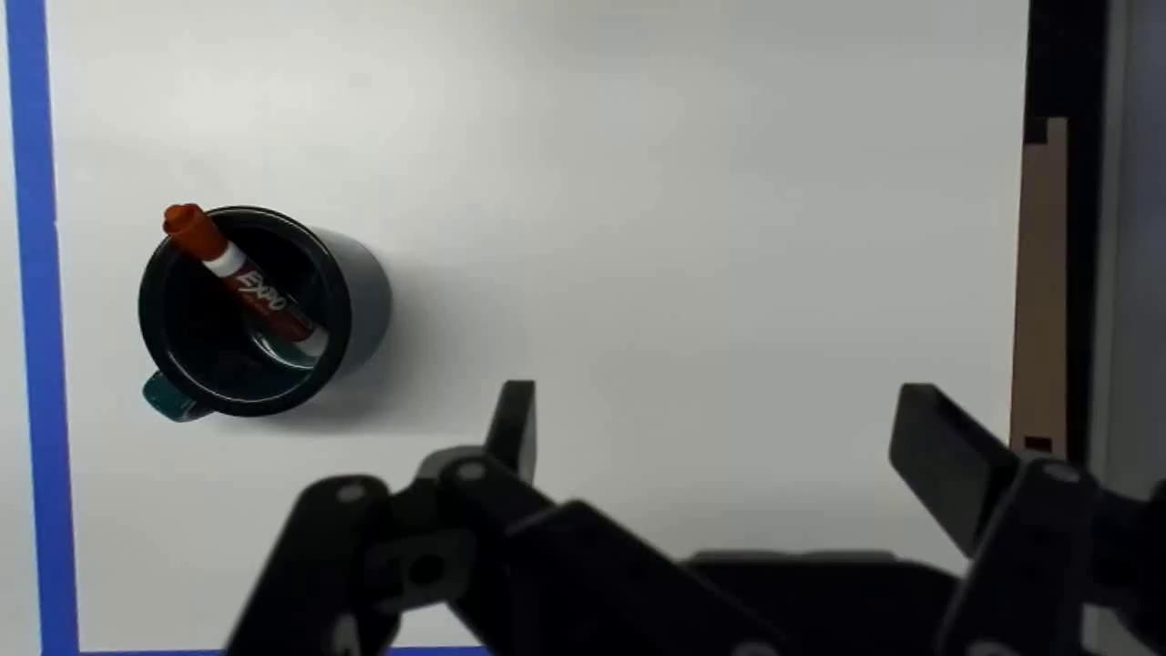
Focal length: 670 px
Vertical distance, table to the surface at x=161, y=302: 9.0 centimetres
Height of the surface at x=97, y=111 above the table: 0.0 centimetres
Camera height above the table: 42.2 centimetres
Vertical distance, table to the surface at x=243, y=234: 8.5 centimetres
